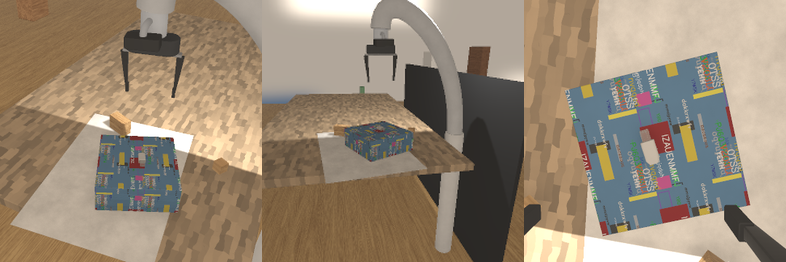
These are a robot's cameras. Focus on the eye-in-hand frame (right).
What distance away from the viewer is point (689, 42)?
394mm

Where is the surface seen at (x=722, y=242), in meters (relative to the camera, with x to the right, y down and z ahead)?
(0.114, 0.188, 0.420)

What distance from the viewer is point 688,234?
0.419 meters

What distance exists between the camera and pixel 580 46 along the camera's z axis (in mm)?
395

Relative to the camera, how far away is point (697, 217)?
417 mm

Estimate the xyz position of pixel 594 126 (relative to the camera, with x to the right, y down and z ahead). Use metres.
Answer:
(-0.081, -0.006, 0.326)

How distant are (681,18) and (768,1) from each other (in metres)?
0.135

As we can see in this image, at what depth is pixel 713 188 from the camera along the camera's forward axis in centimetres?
33.2

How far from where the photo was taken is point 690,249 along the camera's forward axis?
42.2 cm

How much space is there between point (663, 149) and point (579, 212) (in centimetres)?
20.3

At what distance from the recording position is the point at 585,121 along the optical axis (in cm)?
32.5

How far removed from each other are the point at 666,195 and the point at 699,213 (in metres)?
0.051

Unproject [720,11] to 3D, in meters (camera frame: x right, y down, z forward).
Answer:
(0.102, -0.187, 0.390)

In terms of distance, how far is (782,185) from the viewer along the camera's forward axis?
41.2 centimetres

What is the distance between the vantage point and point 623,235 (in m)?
0.420
